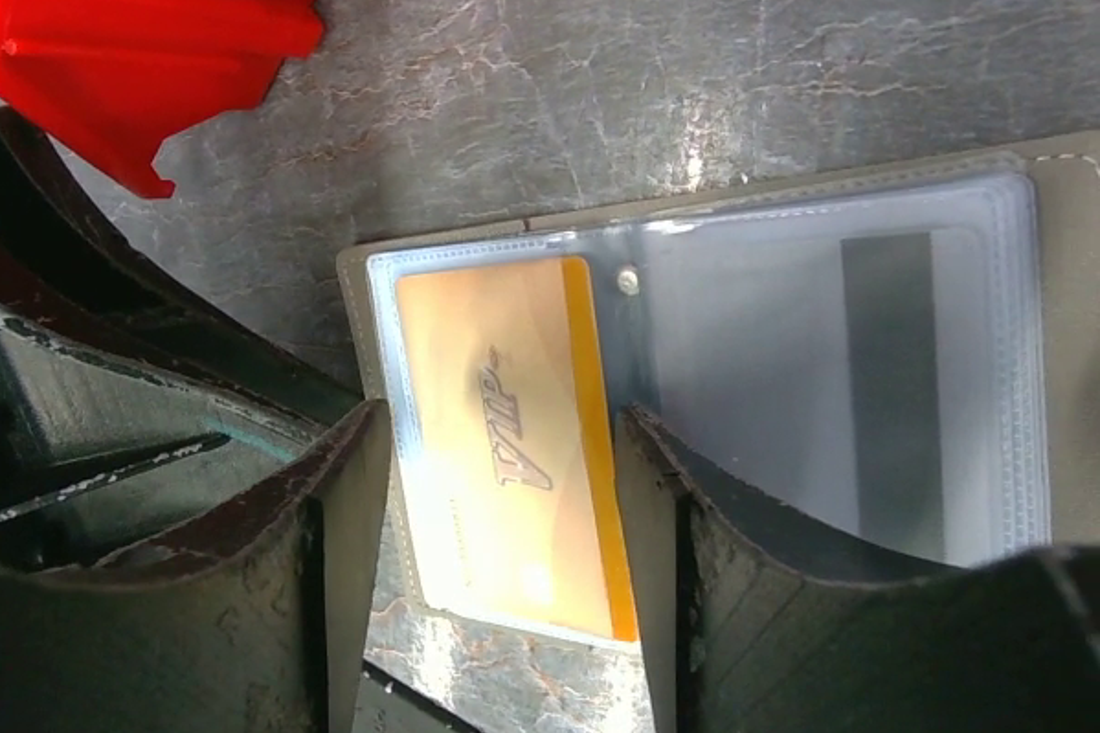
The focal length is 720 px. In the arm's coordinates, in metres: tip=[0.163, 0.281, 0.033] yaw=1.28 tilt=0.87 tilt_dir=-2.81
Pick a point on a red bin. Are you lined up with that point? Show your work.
Red bin: at (145, 2)
Where the gripper would land if it went straight down: (534, 403)
Gap right in the picture ≈ -0.057 m
Gap up in the picture ≈ 0.082 m
Picture right, in the arm's axes = (cos(yaw), sin(yaw)) = (cos(1.28), sin(1.28)) = (0.287, 0.958)
Picture up, in the arm's axes = (-sin(yaw), cos(yaw)) = (-0.958, 0.287)
Move = gap right × picture right + gap up × picture up = -0.057 × (0.287, 0.958) + 0.082 × (-0.958, 0.287) = (-0.095, -0.031) m
Target = tip + move = (0.163, 0.281) + (-0.095, -0.031) = (0.068, 0.250) m
Distance to move = √((-0.095)² + (-0.031)²) = 0.100 m
Lined up (within 0.02 m)? 0.100 ≥ 0.02, so no
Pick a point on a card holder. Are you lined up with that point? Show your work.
Card holder: at (752, 204)
Where the gripper would land if it went straight down: (534, 403)
Gap right in the picture ≈ 0.043 m
Gap up in the picture ≈ 0.044 m
Picture right, in the arm's axes = (cos(yaw), sin(yaw)) = (cos(1.28), sin(1.28)) = (0.287, 0.958)
Picture up, in the arm's axes = (-sin(yaw), cos(yaw)) = (-0.958, 0.287)
Move = gap right × picture right + gap up × picture up = 0.043 × (0.287, 0.958) + 0.044 × (-0.958, 0.287) = (-0.030, 0.054) m
Target = tip + move = (0.163, 0.281) + (-0.030, 0.054) = (0.133, 0.335) m
Distance to move = √((-0.030)² + 0.054²) = 0.062 m
Lined up (within 0.02 m)? 0.062 ≥ 0.02, so no
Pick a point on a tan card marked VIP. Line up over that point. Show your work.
Tan card marked VIP: at (476, 351)
Where the gripper would land if it went straight down: (534, 403)
Gap right in the picture ≈ -0.015 m
Gap up in the picture ≈ 0.010 m
Picture right, in the arm's axes = (cos(yaw), sin(yaw)) = (cos(1.28), sin(1.28)) = (0.287, 0.958)
Picture up, in the arm's axes = (-sin(yaw), cos(yaw)) = (-0.958, 0.287)
Move = gap right × picture right + gap up × picture up = -0.015 × (0.287, 0.958) + 0.010 × (-0.958, 0.287) = (-0.014, -0.011) m
Target = tip + move = (0.163, 0.281) + (-0.014, -0.011) = (0.149, 0.270) m
Distance to move = √((-0.014)² + (-0.011)²) = 0.018 m
Lined up before moving (within 0.02 m)? 0.018 < 0.02, so yes
